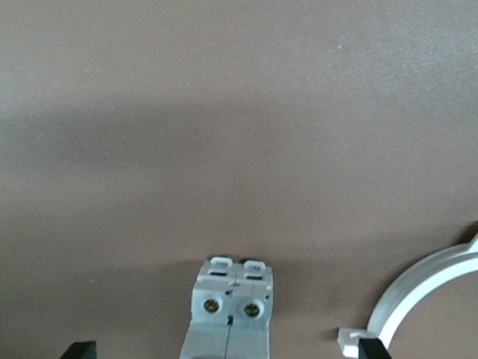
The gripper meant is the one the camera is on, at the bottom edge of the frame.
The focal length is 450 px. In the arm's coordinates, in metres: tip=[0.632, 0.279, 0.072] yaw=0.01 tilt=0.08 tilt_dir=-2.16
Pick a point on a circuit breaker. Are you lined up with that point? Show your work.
Circuit breaker: pixel (225, 353)
Spot straight below the gripper: (235, 309)
Offset right in the picture ≈ -0.003 m
Offset up in the picture ≈ -0.011 m
Picture right, in the arm's axes = (cos(yaw), sin(yaw)) = (cos(0.01), sin(0.01)) = (1.000, 0.010)
Picture up, in the arm's axes = (-sin(yaw), cos(yaw)) = (-0.010, 1.000)
Move = offset right × picture right + offset up × picture up = -0.003 × (1.000, 0.010) + (-0.011) × (-0.010, 1.000) = (-0.003, -0.011) m
New position = tip + move = (0.632, 0.279) + (-0.003, -0.011) = (0.629, 0.268) m
Distance to move = √((-0.003)² + (-0.011)²) = 0.011 m
Lined up (within 0.02 m)? 0.011 < 0.02, so yes
